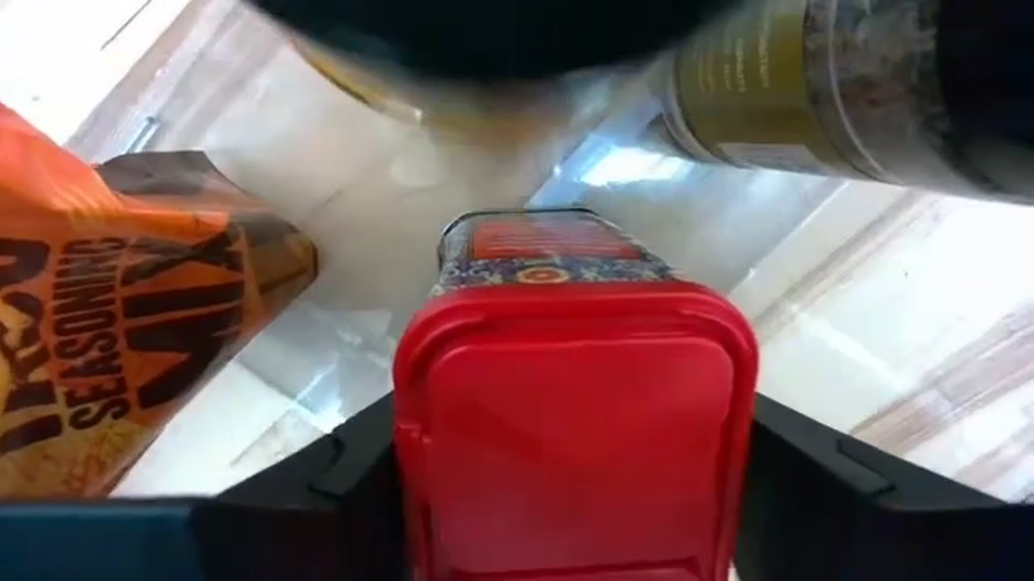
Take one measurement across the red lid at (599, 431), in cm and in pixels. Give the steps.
Physical size ≈ 4.7 cm
Edges: (396, 431), (747, 431)
Size in the image = 747 − 396 = 351 px
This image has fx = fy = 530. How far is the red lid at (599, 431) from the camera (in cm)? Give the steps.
Depth = focal length × physical size ÷ size in the image = 530 × 4.7 ÷ 351 = 7.1 cm
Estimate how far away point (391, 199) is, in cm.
14.0
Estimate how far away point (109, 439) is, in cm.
7.3
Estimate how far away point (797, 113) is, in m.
0.076
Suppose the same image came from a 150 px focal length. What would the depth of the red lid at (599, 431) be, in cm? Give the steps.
Depth = focal length × physical size ÷ size in the image = 150 × 4.7 ÷ 351 = 2.0 cm
